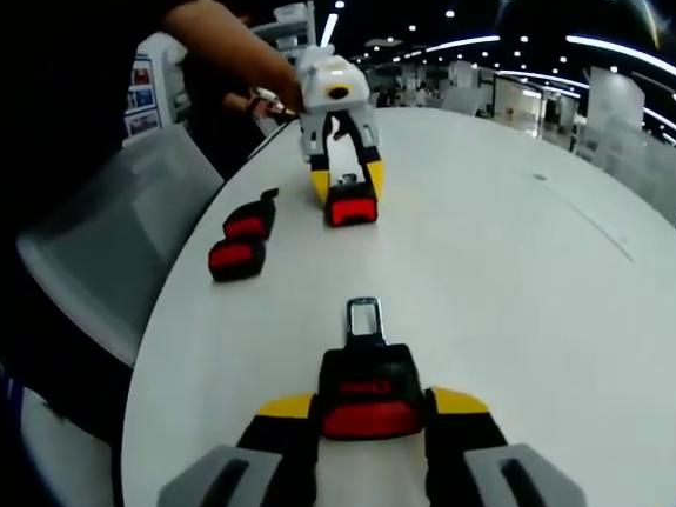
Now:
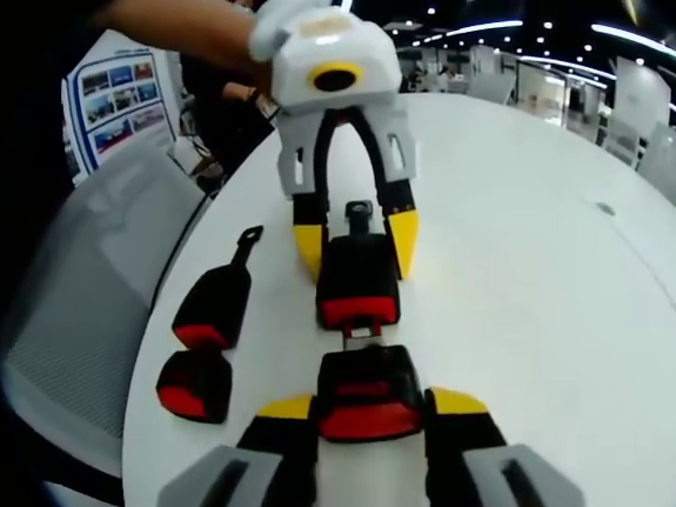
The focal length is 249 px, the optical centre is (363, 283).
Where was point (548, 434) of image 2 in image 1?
[483, 268]
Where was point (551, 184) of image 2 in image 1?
[493, 164]
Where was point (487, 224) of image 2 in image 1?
[434, 182]
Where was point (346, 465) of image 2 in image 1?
[348, 280]
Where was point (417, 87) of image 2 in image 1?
[396, 102]
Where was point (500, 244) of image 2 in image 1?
[442, 190]
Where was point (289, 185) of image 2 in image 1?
[308, 150]
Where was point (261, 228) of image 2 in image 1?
[277, 189]
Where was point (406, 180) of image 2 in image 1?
[374, 146]
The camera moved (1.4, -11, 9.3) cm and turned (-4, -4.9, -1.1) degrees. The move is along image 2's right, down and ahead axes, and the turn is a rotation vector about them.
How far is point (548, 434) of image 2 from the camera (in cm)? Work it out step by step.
Match in image 1: (483, 268)
Lens distortion: too large to triangulate
Depth: about 9.1 cm
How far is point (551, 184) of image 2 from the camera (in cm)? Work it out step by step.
Match in image 1: (493, 164)
Lens distortion: too large to triangulate
Depth: about 27.3 cm
